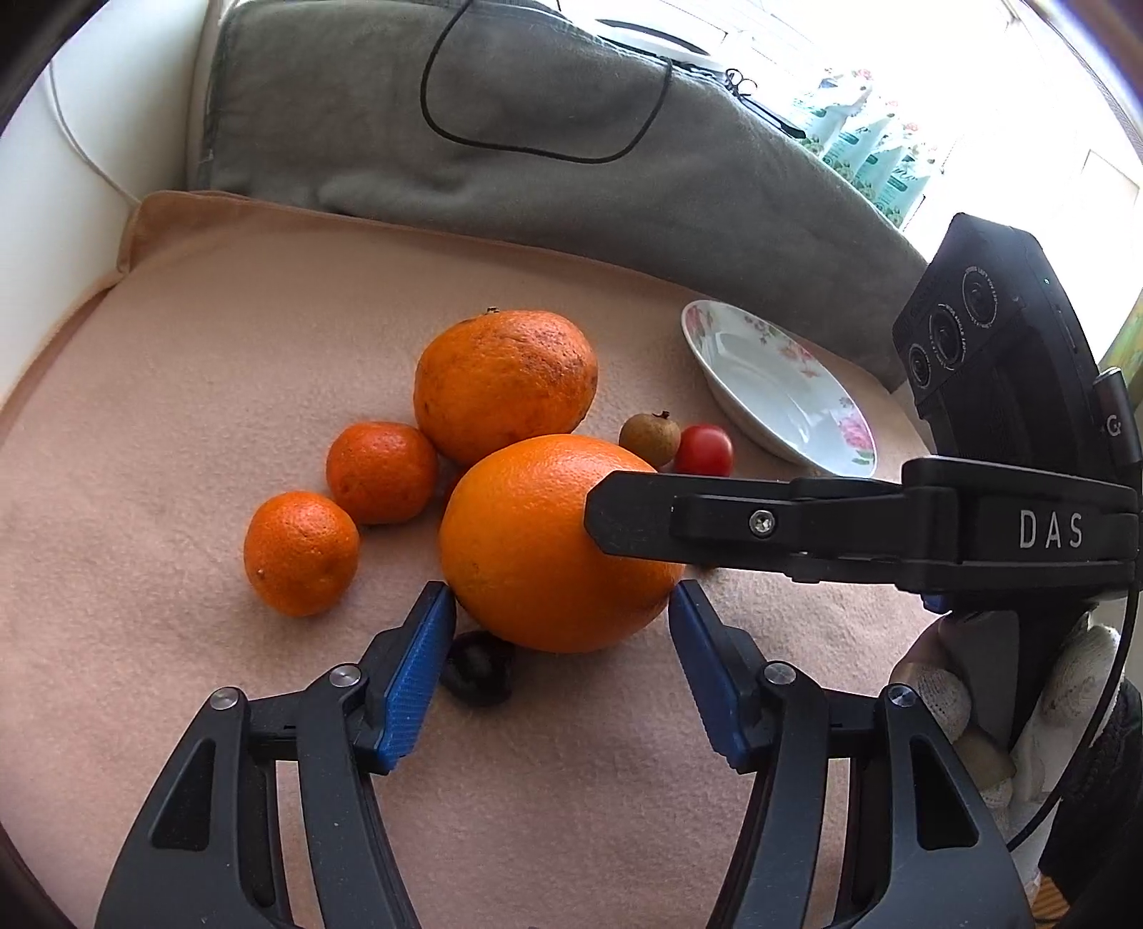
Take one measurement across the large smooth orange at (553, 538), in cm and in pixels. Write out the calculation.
Actual size ≈ 6.0 cm
Opposite edges: (525, 440), (585, 652)
Size in the image = √((585 - 525)² + (652 - 440)²) = 220 px
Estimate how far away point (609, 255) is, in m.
0.311
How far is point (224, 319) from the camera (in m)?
0.174
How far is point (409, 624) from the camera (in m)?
0.094
